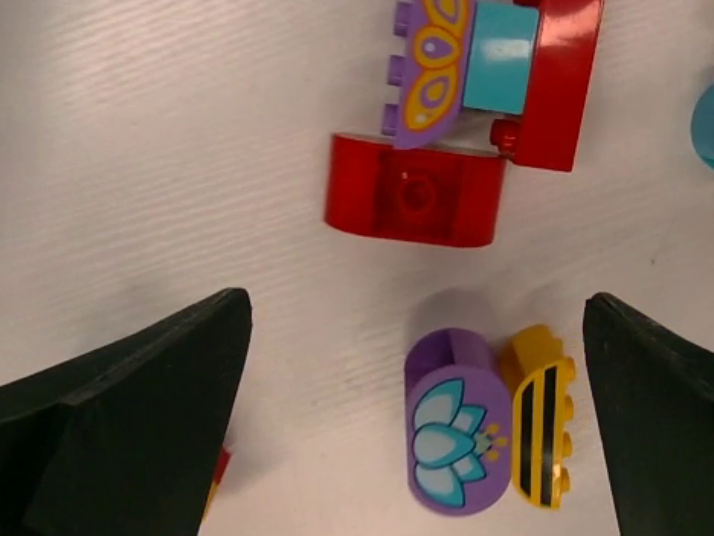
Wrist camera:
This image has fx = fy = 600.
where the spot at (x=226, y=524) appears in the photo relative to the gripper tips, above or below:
below
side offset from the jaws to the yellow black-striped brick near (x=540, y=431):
4.4 cm right
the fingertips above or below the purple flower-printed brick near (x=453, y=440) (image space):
above
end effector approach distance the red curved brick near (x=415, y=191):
5.8 cm
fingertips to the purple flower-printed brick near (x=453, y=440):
8.7 cm
